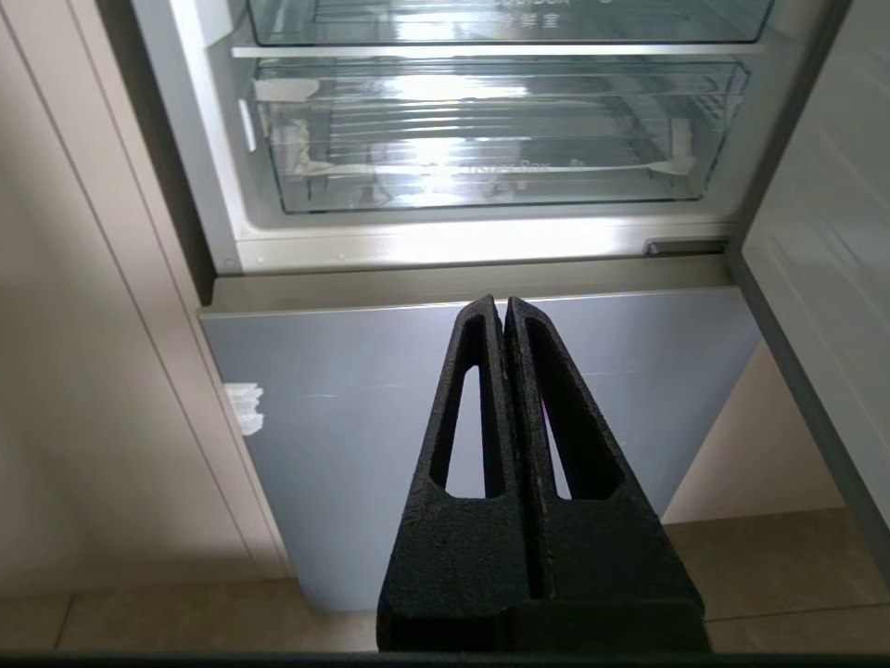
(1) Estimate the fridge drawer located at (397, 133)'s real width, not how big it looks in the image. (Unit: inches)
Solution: 6 inches.
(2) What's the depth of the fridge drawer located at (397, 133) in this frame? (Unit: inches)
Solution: 22 inches.
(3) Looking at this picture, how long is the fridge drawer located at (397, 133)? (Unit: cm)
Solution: 44 centimeters.
